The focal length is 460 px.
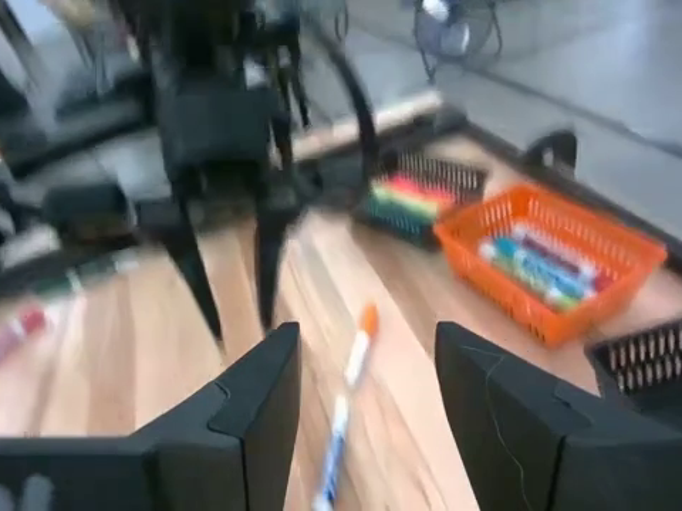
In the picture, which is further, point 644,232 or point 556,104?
point 556,104

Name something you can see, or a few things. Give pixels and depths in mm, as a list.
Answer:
- orange basket [550,263]: 421 mm

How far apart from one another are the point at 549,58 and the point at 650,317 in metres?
3.197

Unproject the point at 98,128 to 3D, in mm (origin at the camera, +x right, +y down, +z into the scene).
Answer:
(-494, -259, 914)

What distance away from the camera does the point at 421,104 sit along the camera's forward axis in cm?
77.9

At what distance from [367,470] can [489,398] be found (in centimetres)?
28.0

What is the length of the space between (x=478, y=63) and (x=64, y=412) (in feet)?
11.299

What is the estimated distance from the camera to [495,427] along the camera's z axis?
0.077 meters

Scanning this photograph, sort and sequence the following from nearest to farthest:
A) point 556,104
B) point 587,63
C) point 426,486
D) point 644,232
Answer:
point 426,486 → point 644,232 → point 556,104 → point 587,63

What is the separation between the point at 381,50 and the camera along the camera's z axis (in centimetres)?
387.1

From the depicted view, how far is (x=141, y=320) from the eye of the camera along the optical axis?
51.0 cm

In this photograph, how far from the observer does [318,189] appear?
277 millimetres

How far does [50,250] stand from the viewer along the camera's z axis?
64.3 centimetres

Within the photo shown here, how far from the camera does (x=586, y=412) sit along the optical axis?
0.212 ft

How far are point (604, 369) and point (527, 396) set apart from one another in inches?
10.62

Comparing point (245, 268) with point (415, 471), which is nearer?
point (415, 471)

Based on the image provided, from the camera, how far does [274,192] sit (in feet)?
0.882

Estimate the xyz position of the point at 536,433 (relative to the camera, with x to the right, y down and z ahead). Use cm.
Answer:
(2.7, 2.5, 6.6)
